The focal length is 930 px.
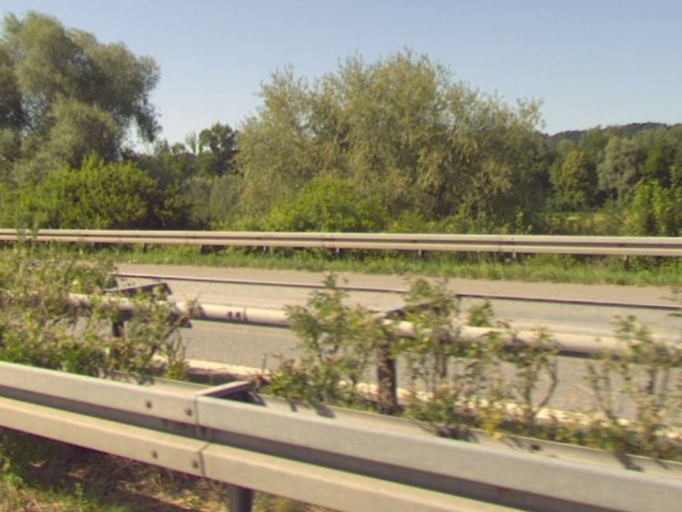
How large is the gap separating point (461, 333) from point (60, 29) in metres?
59.3

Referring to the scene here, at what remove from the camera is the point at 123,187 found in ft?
104

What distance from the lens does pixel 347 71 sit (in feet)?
115

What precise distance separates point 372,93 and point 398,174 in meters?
3.29

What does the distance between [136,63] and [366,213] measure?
139 feet

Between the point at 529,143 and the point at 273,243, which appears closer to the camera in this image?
the point at 273,243

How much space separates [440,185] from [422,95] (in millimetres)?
3858

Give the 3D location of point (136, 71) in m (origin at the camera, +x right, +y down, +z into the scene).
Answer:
(-14.16, -12.33, 62.72)

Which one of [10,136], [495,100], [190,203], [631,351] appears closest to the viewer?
[631,351]

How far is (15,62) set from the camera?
2257 inches

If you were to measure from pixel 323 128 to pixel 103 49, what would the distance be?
25406mm

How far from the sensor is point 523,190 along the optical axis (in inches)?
1362

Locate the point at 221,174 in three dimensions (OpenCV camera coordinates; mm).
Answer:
(-5253, -3453, 40289)

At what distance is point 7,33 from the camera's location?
56.5 m

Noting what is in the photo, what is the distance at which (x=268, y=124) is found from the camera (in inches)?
1441

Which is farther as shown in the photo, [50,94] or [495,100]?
[50,94]

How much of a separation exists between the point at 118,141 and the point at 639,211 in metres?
36.0

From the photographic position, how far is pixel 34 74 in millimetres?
52828

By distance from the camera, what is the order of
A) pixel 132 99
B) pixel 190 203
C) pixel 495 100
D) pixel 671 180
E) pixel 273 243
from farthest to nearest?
pixel 132 99
pixel 495 100
pixel 190 203
pixel 671 180
pixel 273 243

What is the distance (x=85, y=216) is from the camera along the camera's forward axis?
29.9 m

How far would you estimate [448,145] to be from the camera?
34.2 meters

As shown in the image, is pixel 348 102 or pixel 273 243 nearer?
pixel 273 243

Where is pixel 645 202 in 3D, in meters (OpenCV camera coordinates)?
(7.27, -1.29, 23.43)
